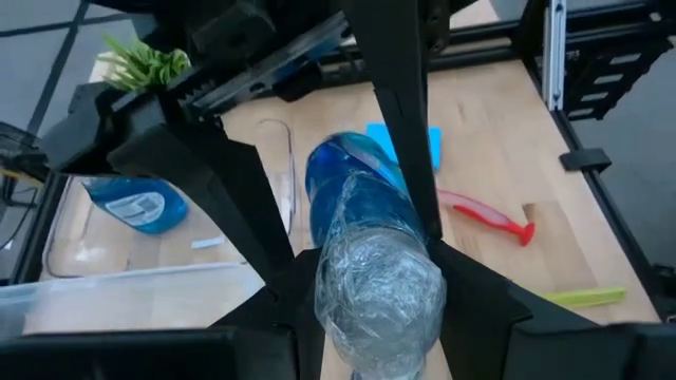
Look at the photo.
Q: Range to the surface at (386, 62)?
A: 103 mm.
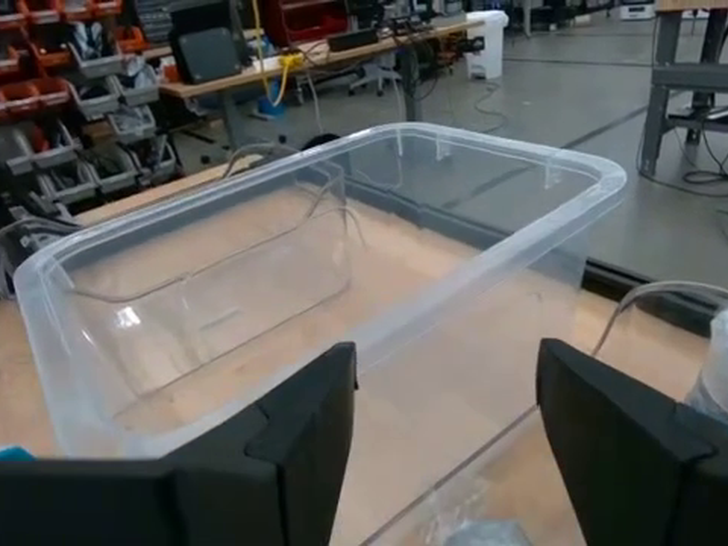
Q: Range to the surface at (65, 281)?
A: 245 mm.
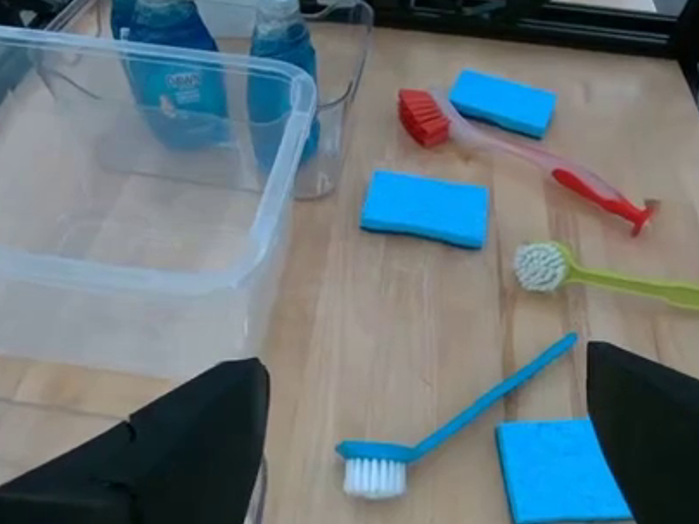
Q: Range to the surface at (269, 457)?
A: 354 mm.
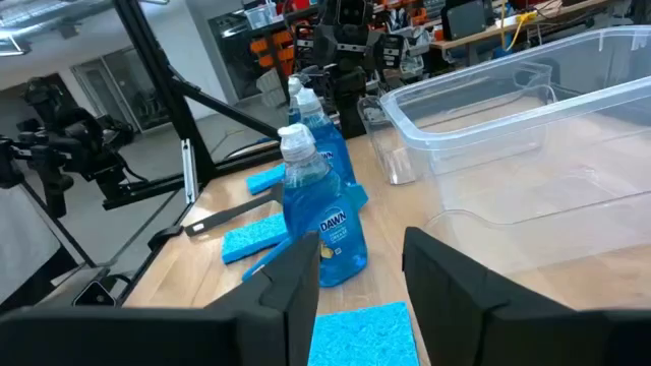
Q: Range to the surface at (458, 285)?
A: 69 mm.
